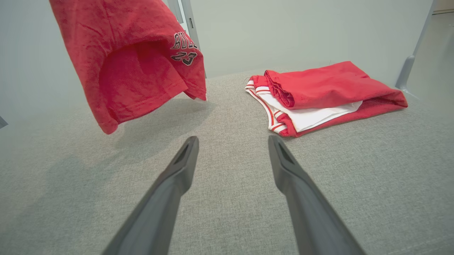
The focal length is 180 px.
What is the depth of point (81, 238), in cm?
18.5
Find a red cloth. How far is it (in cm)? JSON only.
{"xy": [136, 56], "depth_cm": 24.4}
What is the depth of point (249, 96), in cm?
35.7
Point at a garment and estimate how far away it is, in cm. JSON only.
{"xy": [303, 119], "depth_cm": 24.8}
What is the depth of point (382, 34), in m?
0.735
